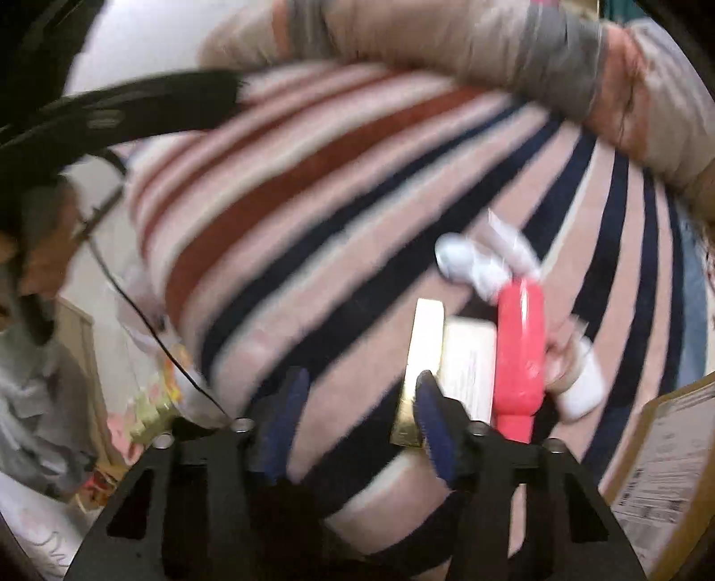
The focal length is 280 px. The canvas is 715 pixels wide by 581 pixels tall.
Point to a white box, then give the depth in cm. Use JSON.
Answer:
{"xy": [469, 367], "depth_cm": 14.4}

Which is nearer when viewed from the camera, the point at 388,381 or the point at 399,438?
the point at 399,438

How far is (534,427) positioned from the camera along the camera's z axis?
0.13 meters

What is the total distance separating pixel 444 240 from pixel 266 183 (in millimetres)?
193

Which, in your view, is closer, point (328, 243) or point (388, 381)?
point (388, 381)

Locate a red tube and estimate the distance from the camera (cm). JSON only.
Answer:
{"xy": [521, 353], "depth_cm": 13.3}

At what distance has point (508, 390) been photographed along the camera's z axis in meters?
0.13

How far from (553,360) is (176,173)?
1.657 ft

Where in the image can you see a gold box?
(418, 371)

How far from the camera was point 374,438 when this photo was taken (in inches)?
5.85

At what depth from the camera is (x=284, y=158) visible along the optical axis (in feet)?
0.93

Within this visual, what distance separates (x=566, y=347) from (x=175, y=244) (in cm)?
35.8

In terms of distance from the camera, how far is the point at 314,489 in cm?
14.0

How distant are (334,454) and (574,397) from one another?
15.4cm

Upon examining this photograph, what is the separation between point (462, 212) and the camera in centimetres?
21.6

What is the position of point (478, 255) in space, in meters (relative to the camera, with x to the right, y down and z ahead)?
(0.089, -0.036, 0.185)

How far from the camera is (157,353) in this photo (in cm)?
63.9

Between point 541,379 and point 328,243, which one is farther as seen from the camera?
point 328,243

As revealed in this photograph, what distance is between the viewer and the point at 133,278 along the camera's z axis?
2.254ft

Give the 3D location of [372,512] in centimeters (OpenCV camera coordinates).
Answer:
(0.9, 12.2, 12.7)

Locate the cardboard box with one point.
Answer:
[670, 483]
